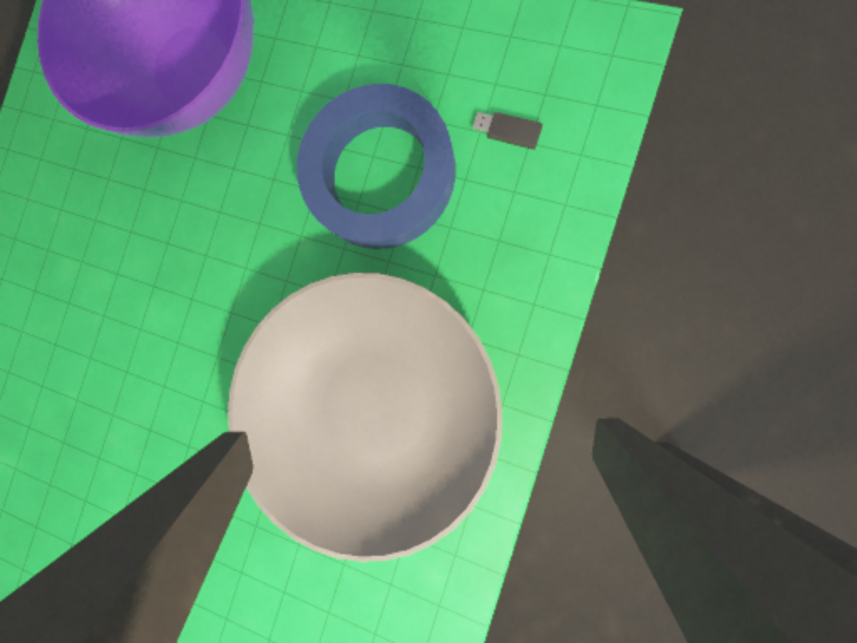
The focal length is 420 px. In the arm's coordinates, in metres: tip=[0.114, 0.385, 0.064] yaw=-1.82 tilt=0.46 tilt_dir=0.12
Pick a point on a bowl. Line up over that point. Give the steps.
Bowl: pixel (367, 416)
Going straight down, the gripper lands at: (463, 390)
Offset right in the image ~ -0.072 m
Offset up in the image ~ -0.019 m
Image right, in the arm's axes = (cos(yaw), sin(yaw)) = (cos(-1.82), sin(-1.82)) = (-0.247, -0.969)
Image up, in the arm's axes = (-sin(yaw), cos(yaw)) = (0.969, -0.247)
Move = offset right * image right + offset up * image up = -0.072 * (-0.247, -0.969) + (-0.019) * (0.969, -0.247) = (-0.001, 0.074) m
New position = tip + move = (0.114, 0.385) + (-0.001, 0.074) = (0.113, 0.459) m
Length of the move = sqrt((-0.001)**2 + 0.074**2) = 0.074 m
Lined up before the move (within 0.02 m)? 0.074 >= 0.02, so no
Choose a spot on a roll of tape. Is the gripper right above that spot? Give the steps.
Roll of tape: pixel (350, 124)
Going straight down, the gripper lands at: (463, 390)
Offset right in the image ~ -0.076 m
Offset up in the image ~ 0.196 m
Image right, in the arm's axes = (cos(yaw), sin(yaw)) = (cos(-1.82), sin(-1.82)) = (-0.247, -0.969)
Image up, in the arm's axes = (-sin(yaw), cos(yaw)) = (0.969, -0.247)
Move = offset right * image right + offset up * image up = -0.076 * (-0.247, -0.969) + 0.196 * (0.969, -0.247) = (0.209, 0.025) m
New position = tip + move = (0.114, 0.385) + (0.209, 0.025) = (0.323, 0.410) m
Length of the move = sqrt(0.209**2 + 0.025**2) = 0.210 m
Lined up (within 0.02 m)? 0.210 >= 0.02, so no
